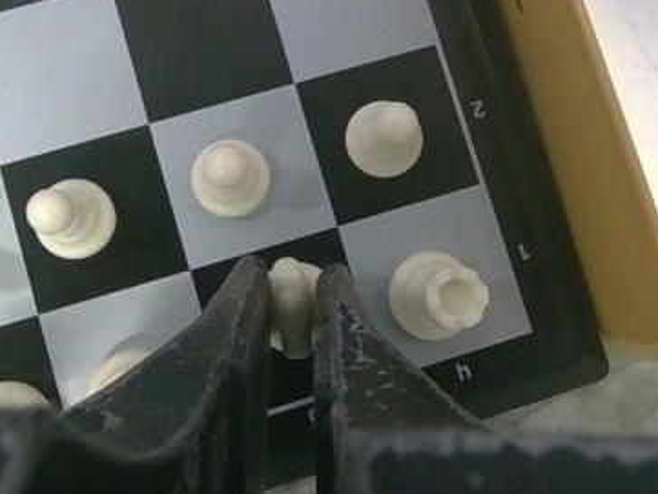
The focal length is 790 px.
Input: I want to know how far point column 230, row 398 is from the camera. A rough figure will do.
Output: Approx. 9 cm
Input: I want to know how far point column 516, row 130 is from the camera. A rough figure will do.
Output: Approx. 17 cm
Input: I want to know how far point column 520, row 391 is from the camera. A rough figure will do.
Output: Approx. 17 cm
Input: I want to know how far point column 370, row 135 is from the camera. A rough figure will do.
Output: Approx. 16 cm
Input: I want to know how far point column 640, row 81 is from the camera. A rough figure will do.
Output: Approx. 18 cm
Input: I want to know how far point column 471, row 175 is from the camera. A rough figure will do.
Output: Approx. 17 cm
